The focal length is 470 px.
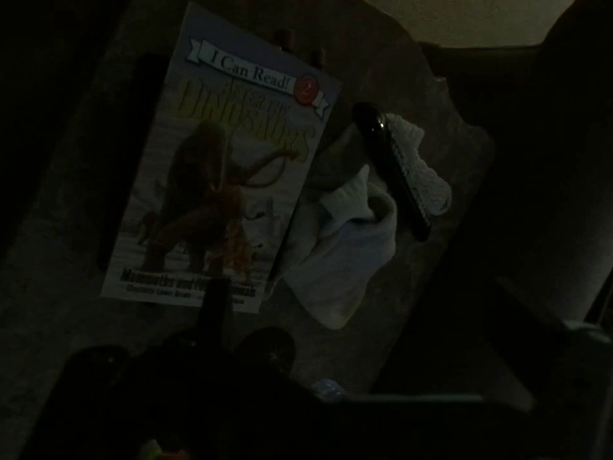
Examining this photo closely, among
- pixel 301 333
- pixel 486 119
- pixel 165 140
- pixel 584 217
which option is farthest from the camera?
pixel 486 119

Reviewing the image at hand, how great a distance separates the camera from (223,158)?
37.2cm

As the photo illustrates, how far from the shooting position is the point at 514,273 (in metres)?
0.68

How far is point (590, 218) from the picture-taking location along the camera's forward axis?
0.68 meters

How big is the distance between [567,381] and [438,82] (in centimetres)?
52.9

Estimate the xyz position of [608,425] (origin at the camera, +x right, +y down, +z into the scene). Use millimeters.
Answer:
(52, 34, 85)

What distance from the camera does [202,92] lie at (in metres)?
0.34

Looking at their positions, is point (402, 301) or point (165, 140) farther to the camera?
point (402, 301)

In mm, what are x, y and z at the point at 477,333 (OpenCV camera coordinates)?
(237, 145, 675)

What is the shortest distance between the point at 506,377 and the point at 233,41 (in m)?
0.56

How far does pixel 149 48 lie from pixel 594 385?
365 millimetres

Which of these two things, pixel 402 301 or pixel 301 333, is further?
pixel 402 301

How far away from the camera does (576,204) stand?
26.64 inches

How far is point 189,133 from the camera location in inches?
13.70

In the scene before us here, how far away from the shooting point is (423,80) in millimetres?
553

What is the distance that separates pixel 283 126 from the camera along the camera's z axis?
0.40 m

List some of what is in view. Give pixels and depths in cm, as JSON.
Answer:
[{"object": "white cloth", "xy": [345, 255], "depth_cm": 51.1}]

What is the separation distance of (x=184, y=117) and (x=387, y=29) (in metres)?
0.26
